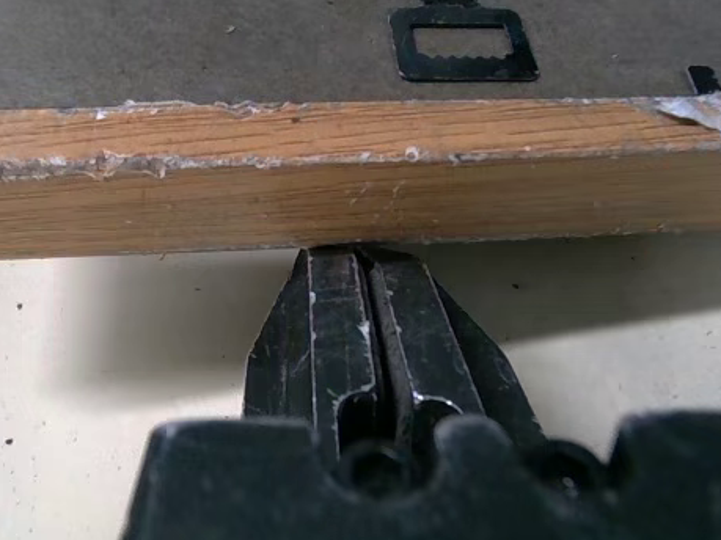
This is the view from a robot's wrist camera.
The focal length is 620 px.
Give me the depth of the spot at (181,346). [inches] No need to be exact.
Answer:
5
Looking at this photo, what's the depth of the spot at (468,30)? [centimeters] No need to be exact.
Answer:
11
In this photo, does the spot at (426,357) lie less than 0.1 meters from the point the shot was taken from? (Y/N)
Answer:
Y
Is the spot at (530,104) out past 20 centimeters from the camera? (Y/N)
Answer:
N
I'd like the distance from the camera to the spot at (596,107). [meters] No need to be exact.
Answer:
0.10
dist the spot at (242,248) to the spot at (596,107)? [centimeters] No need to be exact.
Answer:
6
